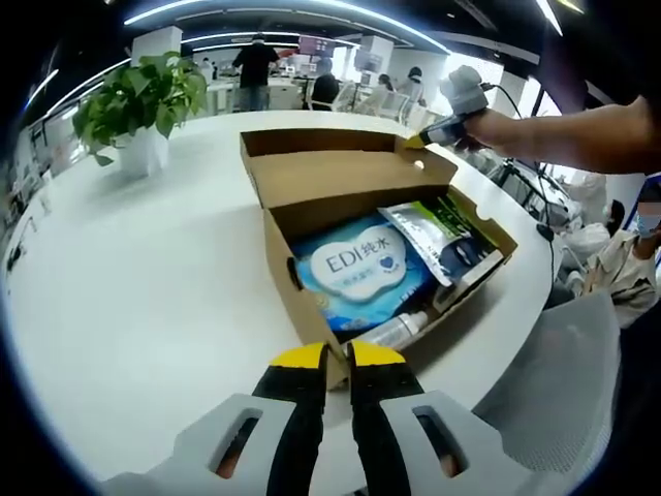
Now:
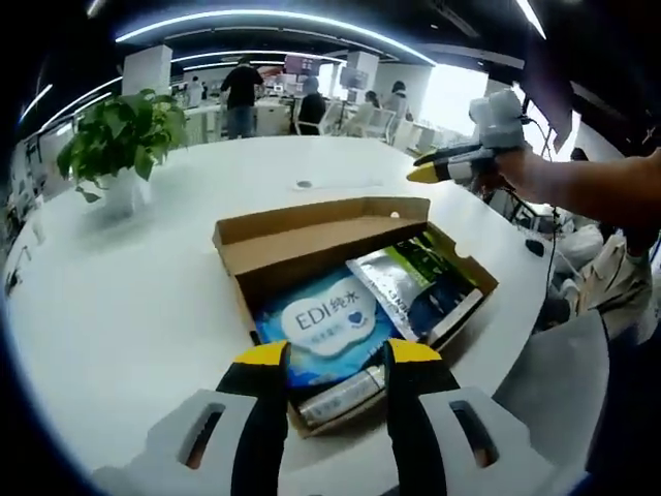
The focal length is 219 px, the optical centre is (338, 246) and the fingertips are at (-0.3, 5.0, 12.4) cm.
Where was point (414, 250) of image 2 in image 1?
[438, 209]
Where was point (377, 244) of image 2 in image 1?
[406, 196]
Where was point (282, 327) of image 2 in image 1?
[312, 269]
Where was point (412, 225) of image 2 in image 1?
[436, 185]
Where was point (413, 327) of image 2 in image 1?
[444, 272]
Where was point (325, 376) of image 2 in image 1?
[357, 321]
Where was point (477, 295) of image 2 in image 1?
[498, 255]
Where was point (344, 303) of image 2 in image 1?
[375, 248]
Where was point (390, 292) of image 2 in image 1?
[420, 239]
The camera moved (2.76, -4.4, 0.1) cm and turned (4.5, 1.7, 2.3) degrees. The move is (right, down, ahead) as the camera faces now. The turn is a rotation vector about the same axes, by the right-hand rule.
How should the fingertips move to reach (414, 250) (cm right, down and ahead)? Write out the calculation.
In image 1: (438, 209)
Lens distortion: too large to triangulate
Depth ≈ 29.3 cm
Right of the camera ≈ 10.7 cm
Down from the camera ≈ 0.6 cm
From the fingertips = (right, down, depth) - fingertips = (10.7, 0.6, 29.3) - (-0.3, 5.0, 12.4) = (11.0, -4.4, 16.9) cm
Between the fingers? no
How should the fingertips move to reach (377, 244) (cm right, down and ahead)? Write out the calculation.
In image 1: (406, 196)
Lens distortion: too large to triangulate
Depth ≈ 28.6 cm
Right of the camera = (x - centre x) · depth / focal length = (377 - 338) · 28.6 / 219 = 5.1 cm
Down from the camera = (y - centre y) · depth / focal length = (244 - 246) · 28.6 / 219 = -0.3 cm
From the fingertips = (right, down, depth) - fingertips = (5.1, -0.3, 28.6) - (-0.3, 5.0, 12.4) = (5.4, -5.3, 16.2) cm
Between the fingers? no
